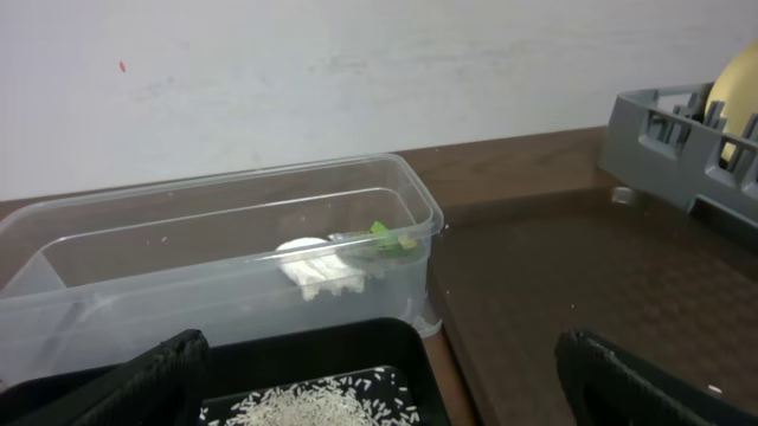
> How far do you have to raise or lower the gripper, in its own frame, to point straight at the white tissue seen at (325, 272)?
down: 7.8 cm
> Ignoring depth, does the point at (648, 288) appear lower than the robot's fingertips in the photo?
no
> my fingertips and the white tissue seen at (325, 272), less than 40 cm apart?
yes
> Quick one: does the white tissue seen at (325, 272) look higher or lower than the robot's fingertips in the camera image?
higher
